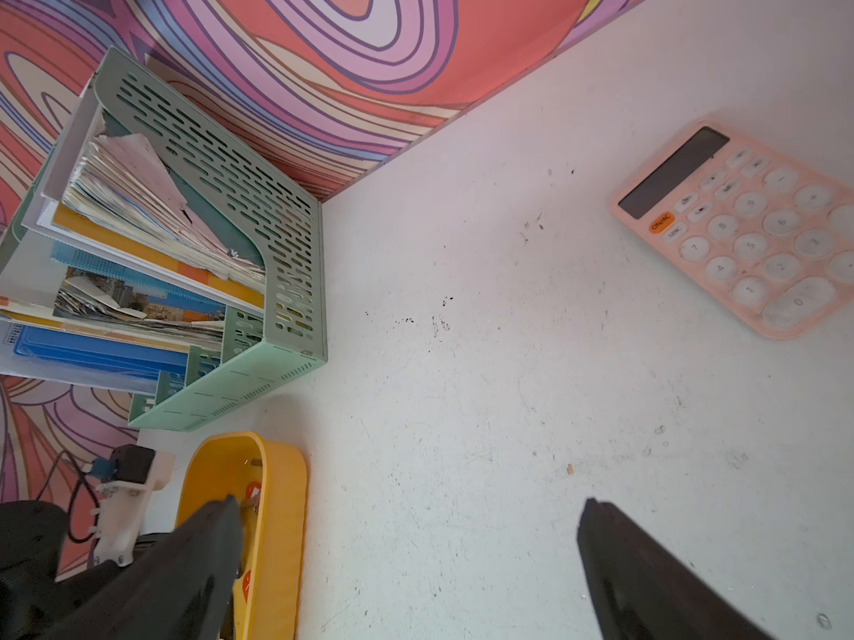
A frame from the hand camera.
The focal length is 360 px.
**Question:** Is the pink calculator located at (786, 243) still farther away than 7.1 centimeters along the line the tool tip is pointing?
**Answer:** Yep

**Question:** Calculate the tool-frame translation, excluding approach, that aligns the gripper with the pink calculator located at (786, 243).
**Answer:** Right 23.1 centimeters / up 2.8 centimeters

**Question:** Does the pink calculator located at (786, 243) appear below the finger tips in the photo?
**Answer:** Nope

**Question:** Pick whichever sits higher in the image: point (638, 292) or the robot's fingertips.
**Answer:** Point (638, 292)

